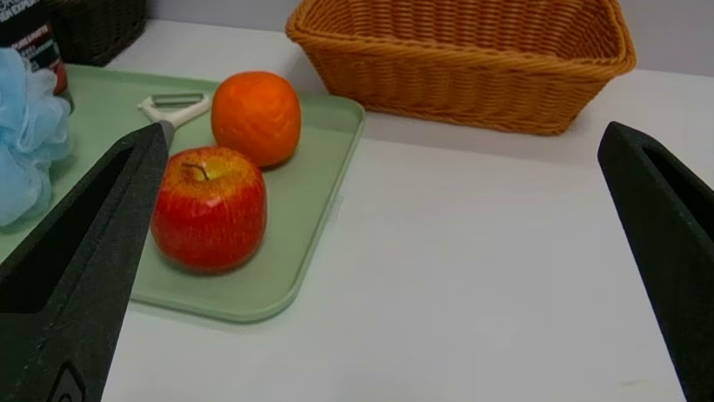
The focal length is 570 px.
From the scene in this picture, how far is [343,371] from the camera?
32.7cm

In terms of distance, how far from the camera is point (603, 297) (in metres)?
0.37

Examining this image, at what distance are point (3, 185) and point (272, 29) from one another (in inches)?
15.55

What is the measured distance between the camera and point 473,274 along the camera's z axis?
387mm

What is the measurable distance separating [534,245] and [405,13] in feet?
1.06

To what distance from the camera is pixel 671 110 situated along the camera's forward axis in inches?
21.75

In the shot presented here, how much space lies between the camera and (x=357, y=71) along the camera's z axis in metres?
0.50

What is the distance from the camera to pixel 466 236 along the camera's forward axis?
16.34 inches

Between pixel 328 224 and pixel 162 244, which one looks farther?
pixel 328 224

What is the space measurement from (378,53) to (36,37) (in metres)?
0.31

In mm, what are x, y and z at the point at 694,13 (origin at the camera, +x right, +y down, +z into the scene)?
(343, -191, 574)

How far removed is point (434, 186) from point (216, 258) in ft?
0.62

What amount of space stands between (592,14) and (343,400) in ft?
1.48

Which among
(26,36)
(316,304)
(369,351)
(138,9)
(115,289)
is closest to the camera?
(115,289)

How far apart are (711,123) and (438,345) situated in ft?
1.23

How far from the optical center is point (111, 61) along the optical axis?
2.044 feet

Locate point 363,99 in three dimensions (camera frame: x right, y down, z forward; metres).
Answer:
(0.006, -0.096, 0.532)

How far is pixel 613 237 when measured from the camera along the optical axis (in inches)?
16.38

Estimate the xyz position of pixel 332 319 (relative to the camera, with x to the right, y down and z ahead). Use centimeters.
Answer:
(-1.6, 7.3, 35.5)

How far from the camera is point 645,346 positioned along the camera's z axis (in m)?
0.34

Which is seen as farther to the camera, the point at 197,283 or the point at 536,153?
the point at 536,153

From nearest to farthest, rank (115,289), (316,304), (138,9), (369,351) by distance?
1. (115,289)
2. (369,351)
3. (316,304)
4. (138,9)

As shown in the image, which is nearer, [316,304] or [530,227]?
[316,304]
